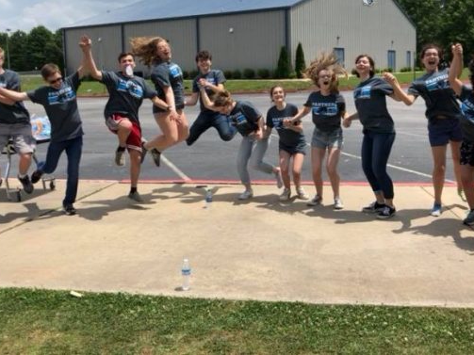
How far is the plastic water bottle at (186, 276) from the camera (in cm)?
380.9
